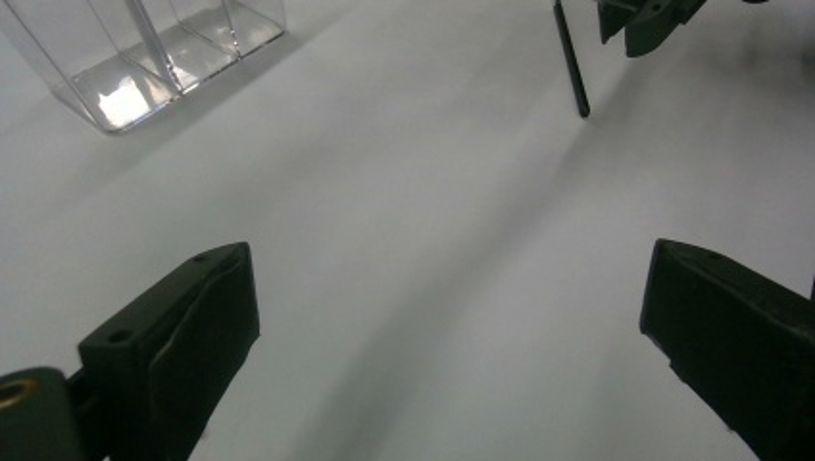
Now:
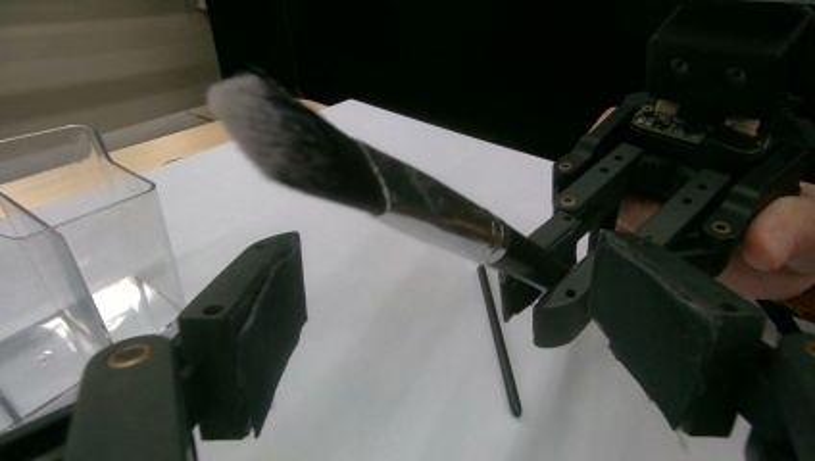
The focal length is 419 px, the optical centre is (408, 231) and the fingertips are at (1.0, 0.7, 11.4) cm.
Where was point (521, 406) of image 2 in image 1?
[589, 107]
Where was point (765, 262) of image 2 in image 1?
out of view
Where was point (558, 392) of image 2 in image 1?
[623, 88]
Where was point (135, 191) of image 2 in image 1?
out of view
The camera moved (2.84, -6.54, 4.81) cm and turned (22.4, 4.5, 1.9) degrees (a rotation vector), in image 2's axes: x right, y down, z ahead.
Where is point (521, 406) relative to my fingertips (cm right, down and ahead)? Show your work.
Match in image 1: (589, 107)
Lens distortion: small
Without the rotation = (589, 107) rotated by (-22.4, -4.5, -1.9) degrees = (544, 271)
Parallax in y = 271 - 406 = -135 px
Pixels from centre = 271 - 231 = 40 px
Depth = (focal length * move down - pixels from centre * move ahead) / parallax = (419 * (-6.54) - 40 * 4.81) / (-135) = (-2740.26 - 192.4) / (-135) = -2932.66 / (-135) = 21.7 cm
Right of the camera = (x - centre x) * depth / focal length = (521 - 408) * 21.7 / 419 = 5.9 cm
Down from the camera = (y - centre y) * depth / focal length = (406 - 231) * 21.7 / 419 = 9.1 cm
Offset = (right, down, depth) - fingertips = (5.9, 9.1, 21.7) - (1.0, 0.7, 11.4) = (4.9, 8.4, 10.3) cm
Would the fingertips close on that exact spot? no
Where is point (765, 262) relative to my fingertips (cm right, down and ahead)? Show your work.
Match in image 1: out of view, so can't triangulate
Estimated depth: about 14.0 cm
Right of the camera: about 12.1 cm
Down from the camera: about 1.1 cm
Offset = (right, down, depth) - fingertips = (12.1, 1.1, 14.0) - (1.0, 0.7, 11.4) = (11.1, 0.4, 2.6) cm
Would the fingertips close on that exact spot? no
